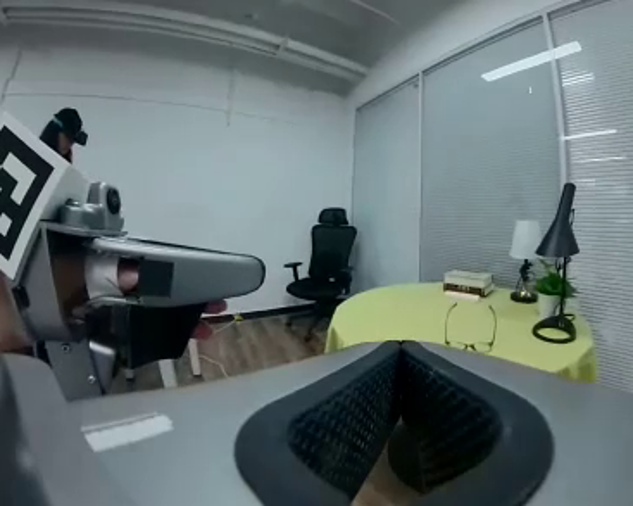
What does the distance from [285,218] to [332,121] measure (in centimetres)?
126.7

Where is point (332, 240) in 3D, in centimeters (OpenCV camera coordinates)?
(16.0, -12.5, 280.5)

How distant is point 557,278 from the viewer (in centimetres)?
70.3

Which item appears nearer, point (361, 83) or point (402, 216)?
point (402, 216)

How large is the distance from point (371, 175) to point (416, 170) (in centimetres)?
68.6

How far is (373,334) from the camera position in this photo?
2.801 feet

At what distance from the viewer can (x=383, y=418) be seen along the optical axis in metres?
0.10

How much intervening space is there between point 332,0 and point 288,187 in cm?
217.9

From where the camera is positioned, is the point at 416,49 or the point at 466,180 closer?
the point at 466,180

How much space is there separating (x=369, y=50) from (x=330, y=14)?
0.63 m

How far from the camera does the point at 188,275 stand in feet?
0.50

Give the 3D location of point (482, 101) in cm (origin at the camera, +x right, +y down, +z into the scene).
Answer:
(106.1, -101.7, 130.0)

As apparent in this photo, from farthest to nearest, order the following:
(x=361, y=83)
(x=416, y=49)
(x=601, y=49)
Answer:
(x=361, y=83) → (x=416, y=49) → (x=601, y=49)

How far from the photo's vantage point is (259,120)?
265.4 cm

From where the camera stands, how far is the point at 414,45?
1818 mm

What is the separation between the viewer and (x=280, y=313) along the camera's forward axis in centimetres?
299.0

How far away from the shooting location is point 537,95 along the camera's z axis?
0.94 metres

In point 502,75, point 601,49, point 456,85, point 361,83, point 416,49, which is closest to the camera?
point 601,49

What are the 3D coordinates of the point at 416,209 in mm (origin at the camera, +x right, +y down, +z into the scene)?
(805, -343, 1992)

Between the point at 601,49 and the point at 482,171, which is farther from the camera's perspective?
the point at 482,171

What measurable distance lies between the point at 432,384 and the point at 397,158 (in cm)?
237.4

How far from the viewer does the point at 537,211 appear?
1070 millimetres

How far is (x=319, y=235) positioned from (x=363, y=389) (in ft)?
9.15
